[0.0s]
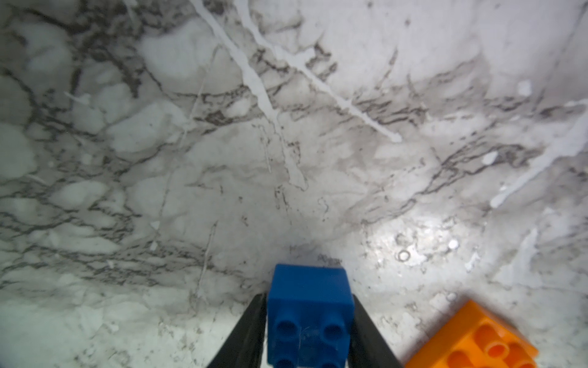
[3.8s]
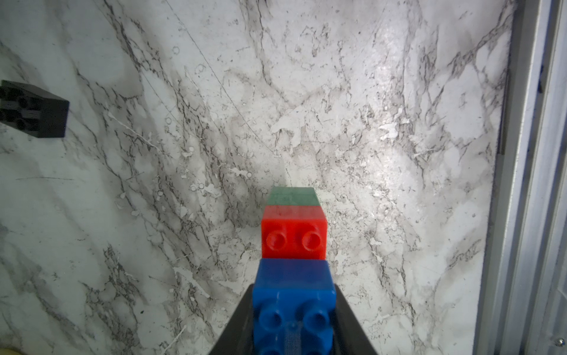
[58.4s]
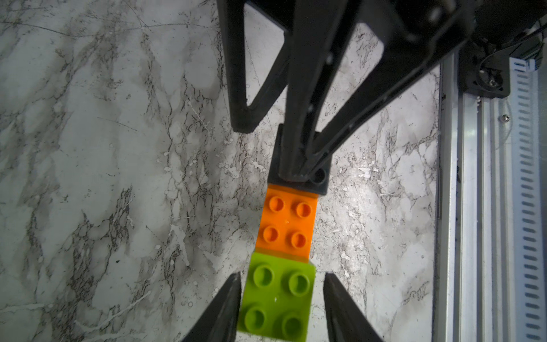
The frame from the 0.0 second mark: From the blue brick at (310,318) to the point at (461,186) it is 7.2 centimeters.
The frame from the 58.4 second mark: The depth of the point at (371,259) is 22.9 centimeters.
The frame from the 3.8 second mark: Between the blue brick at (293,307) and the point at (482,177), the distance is 21.9 centimeters.
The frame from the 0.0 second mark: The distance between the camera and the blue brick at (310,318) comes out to 7.0 centimeters.
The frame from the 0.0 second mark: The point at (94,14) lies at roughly 6.6 centimeters from the camera.
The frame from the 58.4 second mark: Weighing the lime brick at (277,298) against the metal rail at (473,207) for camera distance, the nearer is the lime brick.
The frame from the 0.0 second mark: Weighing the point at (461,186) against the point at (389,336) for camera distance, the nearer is the point at (461,186).
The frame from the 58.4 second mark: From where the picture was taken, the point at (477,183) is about 25.8 centimeters away.
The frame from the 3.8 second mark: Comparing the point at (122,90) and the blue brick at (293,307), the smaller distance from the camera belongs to the blue brick at (293,307).
